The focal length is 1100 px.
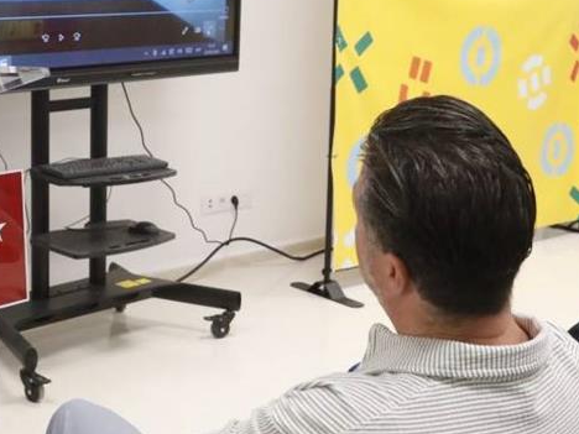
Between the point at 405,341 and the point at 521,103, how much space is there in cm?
412

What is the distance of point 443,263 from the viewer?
1162mm

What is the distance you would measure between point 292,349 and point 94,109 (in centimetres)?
109

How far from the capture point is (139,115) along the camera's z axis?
4308mm

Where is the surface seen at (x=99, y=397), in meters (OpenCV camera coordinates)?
(-0.58, 0.55, 3.44)

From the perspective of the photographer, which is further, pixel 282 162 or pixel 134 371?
pixel 282 162

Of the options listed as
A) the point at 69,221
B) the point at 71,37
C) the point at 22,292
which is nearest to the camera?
the point at 22,292

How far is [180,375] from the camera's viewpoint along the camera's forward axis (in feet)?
11.9

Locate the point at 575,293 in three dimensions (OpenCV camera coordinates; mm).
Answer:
(1216, 324, 4668)

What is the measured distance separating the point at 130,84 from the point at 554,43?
215 cm

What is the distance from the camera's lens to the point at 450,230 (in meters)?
1.15

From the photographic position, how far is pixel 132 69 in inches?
148

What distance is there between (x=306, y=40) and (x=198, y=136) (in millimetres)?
689

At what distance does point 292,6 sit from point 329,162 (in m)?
0.80

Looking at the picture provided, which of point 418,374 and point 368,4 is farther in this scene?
point 368,4

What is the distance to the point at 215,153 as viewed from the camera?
4612 mm

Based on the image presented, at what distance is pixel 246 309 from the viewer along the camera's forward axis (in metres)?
4.30

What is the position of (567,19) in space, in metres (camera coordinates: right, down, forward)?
(1.35, -0.96, 5.27)

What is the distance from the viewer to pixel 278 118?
15.8 ft

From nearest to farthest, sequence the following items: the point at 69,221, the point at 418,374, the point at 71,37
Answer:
the point at 418,374 < the point at 71,37 < the point at 69,221

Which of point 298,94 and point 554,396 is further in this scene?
point 298,94

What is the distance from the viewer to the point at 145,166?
3734mm

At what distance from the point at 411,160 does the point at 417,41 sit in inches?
136
